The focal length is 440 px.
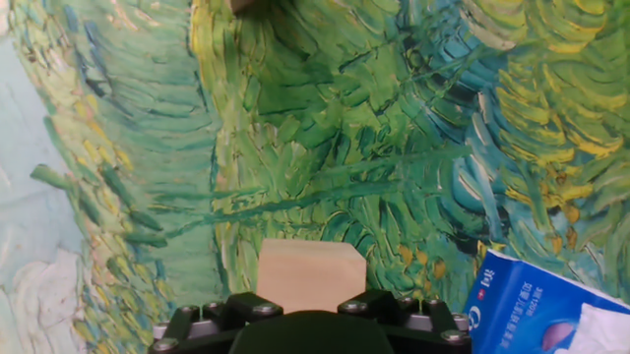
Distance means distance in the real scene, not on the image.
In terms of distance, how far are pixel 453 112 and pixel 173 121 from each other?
191 millimetres

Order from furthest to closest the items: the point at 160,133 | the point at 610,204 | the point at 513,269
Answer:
the point at 610,204 → the point at 160,133 → the point at 513,269

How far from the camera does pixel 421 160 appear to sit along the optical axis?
0.310 metres

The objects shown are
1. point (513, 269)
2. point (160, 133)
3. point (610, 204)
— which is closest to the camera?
point (513, 269)

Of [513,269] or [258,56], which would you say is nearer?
[513,269]

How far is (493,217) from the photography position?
1.029ft

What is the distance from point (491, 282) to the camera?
288 millimetres

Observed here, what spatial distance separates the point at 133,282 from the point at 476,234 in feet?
0.767

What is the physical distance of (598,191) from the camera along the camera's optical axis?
32.2 centimetres

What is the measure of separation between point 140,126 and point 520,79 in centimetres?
26.4

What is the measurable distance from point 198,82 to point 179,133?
3.6cm

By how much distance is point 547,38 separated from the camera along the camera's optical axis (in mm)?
321

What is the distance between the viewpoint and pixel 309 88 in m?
0.303

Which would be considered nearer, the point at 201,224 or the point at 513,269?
the point at 513,269

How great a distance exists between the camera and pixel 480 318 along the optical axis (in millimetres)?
282

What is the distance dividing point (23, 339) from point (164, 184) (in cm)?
13.1

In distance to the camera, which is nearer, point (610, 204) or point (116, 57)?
point (116, 57)

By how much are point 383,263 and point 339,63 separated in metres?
0.141

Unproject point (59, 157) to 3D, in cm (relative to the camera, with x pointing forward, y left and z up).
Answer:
(28.6, 16.6, 1.0)

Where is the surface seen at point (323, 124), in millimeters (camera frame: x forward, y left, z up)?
(303, -4, 33)

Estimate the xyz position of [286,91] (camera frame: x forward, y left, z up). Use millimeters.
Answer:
(303, 21, 55)

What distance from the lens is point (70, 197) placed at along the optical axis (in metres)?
0.287

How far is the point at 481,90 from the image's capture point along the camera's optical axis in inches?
12.36
